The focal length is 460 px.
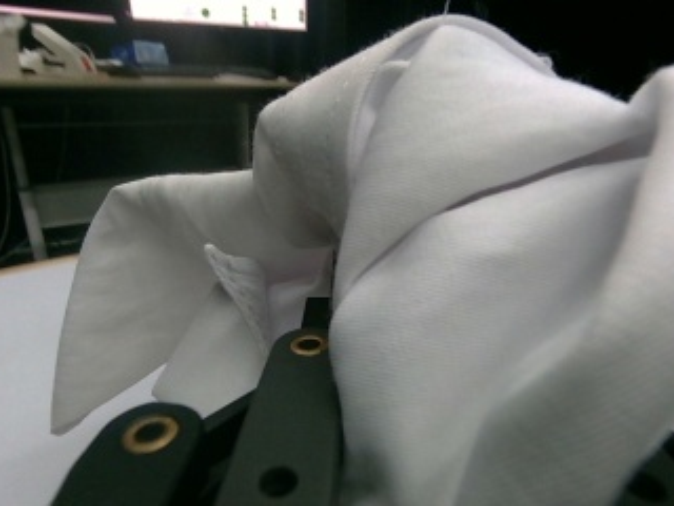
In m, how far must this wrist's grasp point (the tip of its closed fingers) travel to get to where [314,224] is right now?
0.023

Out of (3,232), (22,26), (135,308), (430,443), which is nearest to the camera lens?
(430,443)

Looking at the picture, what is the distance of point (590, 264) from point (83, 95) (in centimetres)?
120.5

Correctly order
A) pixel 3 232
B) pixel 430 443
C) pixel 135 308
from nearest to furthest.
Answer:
1. pixel 430 443
2. pixel 135 308
3. pixel 3 232

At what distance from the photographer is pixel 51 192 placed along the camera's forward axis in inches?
60.23

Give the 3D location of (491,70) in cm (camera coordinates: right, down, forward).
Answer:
(2.6, -3.1, 7.6)

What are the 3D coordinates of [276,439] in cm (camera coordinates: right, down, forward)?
(-0.8, 2.6, 6.3)

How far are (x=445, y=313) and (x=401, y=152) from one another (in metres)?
0.027

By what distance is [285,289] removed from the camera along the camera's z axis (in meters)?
0.145

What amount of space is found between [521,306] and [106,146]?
179.3cm

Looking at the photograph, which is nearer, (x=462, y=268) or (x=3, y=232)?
(x=462, y=268)

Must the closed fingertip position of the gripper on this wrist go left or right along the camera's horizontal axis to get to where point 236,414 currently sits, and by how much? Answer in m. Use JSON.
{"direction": "left", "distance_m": 0.030}

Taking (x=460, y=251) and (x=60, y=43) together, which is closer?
(x=460, y=251)

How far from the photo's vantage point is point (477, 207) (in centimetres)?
6.8

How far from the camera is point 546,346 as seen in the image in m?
0.063

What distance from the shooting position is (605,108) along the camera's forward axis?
6.7 centimetres

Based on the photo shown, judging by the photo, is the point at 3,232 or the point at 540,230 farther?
the point at 3,232

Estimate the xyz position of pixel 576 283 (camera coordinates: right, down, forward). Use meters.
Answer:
(0.034, 0.004, 0.063)

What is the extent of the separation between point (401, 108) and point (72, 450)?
281 millimetres

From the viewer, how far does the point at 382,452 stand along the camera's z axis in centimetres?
6.4

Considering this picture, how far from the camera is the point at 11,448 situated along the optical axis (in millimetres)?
262

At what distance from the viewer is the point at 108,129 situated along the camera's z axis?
5.227 feet

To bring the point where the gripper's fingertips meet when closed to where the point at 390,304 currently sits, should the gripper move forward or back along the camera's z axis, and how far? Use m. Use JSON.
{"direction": "back", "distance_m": 0.044}

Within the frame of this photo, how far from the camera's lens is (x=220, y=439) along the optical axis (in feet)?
0.233

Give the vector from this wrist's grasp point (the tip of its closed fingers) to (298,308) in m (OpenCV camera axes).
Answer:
(-0.026, 0.010, 0.027)

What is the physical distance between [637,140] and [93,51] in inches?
60.70
